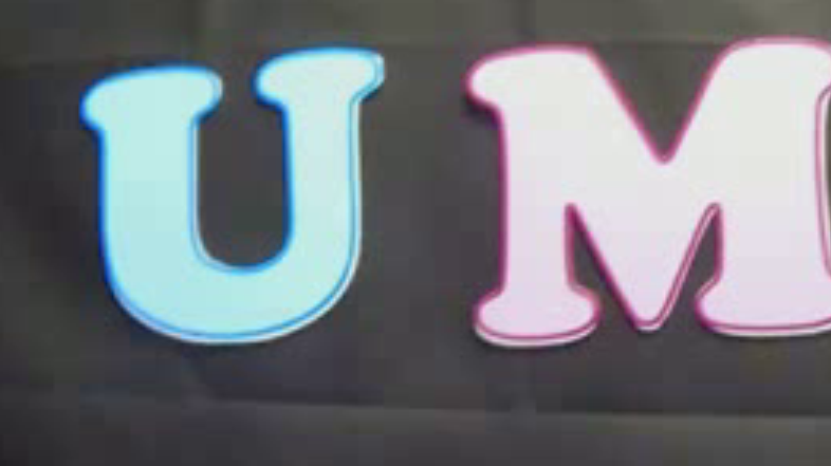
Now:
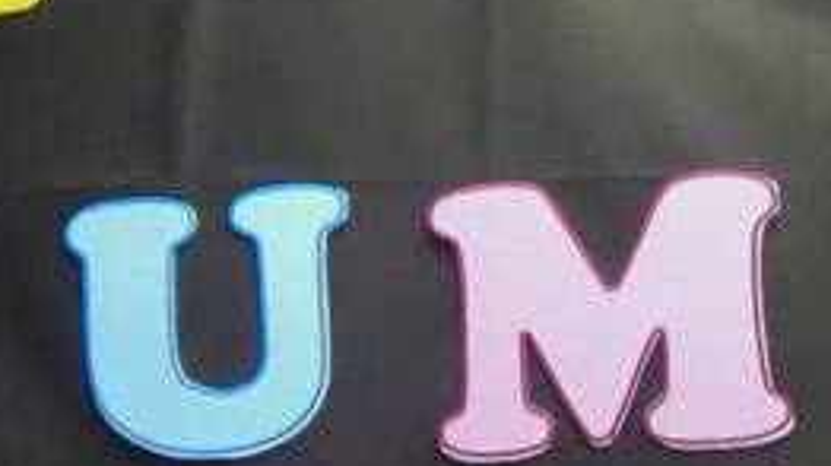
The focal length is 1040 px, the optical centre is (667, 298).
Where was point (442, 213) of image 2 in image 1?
[483, 79]
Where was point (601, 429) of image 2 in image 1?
[649, 312]
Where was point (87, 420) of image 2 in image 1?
[102, 304]
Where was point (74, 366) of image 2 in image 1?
[89, 247]
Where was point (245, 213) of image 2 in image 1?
[273, 81]
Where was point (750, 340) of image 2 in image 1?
[811, 220]
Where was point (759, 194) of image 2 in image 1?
[824, 64]
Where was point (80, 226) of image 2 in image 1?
[99, 99]
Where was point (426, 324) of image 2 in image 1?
[464, 197]
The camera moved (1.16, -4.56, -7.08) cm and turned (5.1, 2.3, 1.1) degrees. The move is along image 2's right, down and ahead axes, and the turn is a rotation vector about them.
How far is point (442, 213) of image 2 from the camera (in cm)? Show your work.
Match in image 1: (483, 79)
Lens distortion: too large to triangulate
Estimated depth ≈ 103.1 cm
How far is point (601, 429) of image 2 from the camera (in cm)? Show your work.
Match in image 1: (649, 312)
Lens distortion: too large to triangulate
Estimated depth ≈ 101.6 cm
